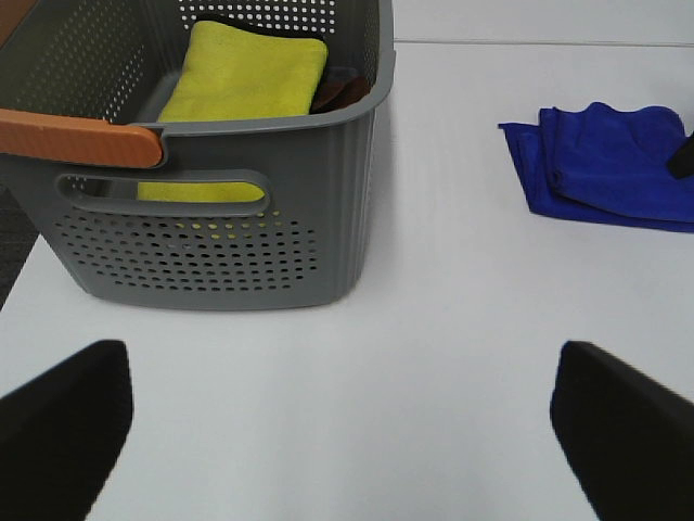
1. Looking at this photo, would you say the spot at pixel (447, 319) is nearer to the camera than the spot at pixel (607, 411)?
nope
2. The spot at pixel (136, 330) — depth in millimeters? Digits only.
380
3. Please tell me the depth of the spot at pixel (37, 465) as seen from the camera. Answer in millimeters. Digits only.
86
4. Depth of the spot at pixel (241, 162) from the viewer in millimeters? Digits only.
261
